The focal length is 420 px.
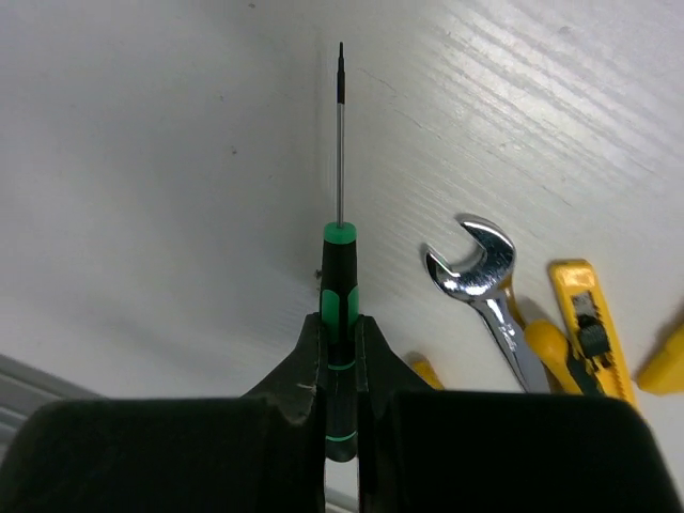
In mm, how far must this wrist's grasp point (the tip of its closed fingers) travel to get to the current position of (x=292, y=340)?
31

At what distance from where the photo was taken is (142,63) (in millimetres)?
122

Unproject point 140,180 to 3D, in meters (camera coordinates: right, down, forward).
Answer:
(-0.070, -0.027, 0.141)

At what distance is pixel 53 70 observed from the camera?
125mm

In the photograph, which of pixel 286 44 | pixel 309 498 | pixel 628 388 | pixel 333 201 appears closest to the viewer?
pixel 309 498

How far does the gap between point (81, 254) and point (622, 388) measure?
0.213 metres

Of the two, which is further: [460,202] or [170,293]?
[170,293]

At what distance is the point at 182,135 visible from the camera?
0.132m

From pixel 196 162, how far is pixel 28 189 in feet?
0.209

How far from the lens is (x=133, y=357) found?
0.598 ft

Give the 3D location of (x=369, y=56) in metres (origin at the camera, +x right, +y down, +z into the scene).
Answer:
(0.006, -0.057, 0.117)

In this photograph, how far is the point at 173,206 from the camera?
14.4 cm

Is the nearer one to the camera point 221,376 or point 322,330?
point 322,330

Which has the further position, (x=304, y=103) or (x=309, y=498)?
(x=304, y=103)

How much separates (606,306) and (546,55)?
8.8cm

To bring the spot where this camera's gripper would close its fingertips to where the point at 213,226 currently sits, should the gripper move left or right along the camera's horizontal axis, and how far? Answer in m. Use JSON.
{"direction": "left", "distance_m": 0.045}

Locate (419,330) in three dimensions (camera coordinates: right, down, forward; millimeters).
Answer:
(28, 28, 162)

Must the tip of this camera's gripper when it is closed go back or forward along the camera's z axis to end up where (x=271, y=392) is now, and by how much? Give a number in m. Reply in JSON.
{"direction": "back", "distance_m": 0.068}

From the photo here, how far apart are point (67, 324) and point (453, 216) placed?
0.163 m

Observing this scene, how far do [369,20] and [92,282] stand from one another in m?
0.139

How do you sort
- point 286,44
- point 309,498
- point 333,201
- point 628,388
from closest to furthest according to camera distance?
point 309,498, point 286,44, point 333,201, point 628,388

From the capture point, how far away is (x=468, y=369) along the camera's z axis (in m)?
0.170

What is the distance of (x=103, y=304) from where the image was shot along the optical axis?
6.64 inches

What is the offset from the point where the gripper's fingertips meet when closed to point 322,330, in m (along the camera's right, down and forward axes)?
(-0.005, -0.002, -0.023)

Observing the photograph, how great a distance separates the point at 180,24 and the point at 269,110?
0.108ft

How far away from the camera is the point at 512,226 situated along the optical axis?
0.138m

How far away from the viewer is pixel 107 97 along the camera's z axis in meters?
0.128
